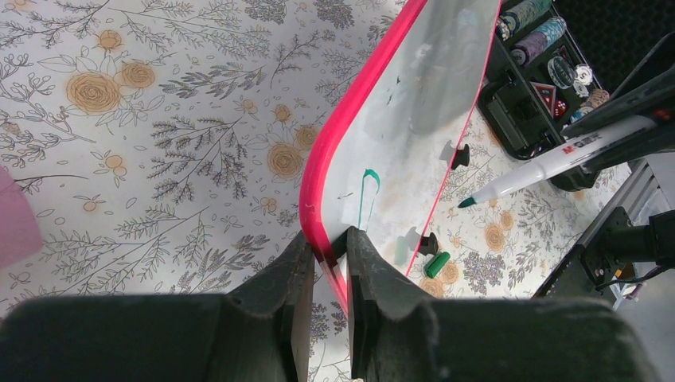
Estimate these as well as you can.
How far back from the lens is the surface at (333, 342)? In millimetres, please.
350 mm
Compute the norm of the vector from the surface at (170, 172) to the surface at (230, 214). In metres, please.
0.066 m
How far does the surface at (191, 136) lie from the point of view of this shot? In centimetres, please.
33.1 cm
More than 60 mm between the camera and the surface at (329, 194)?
Yep
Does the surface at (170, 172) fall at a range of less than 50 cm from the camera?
Yep
